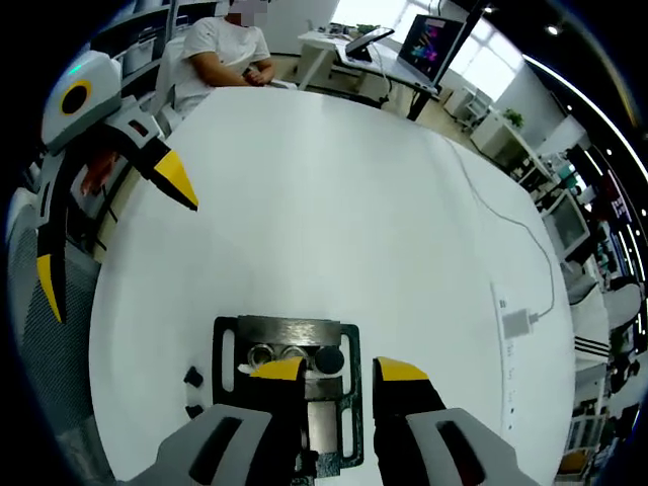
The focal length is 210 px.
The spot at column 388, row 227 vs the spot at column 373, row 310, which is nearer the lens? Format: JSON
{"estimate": "spot at column 373, row 310"}
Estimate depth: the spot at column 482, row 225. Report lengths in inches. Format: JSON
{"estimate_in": 13.7}
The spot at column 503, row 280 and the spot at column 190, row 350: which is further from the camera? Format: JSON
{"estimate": "spot at column 503, row 280"}
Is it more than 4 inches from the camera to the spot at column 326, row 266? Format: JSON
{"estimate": true}
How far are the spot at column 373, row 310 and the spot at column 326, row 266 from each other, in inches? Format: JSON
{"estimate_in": 2.6}
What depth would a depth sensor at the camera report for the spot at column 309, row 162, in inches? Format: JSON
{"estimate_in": 11.1}
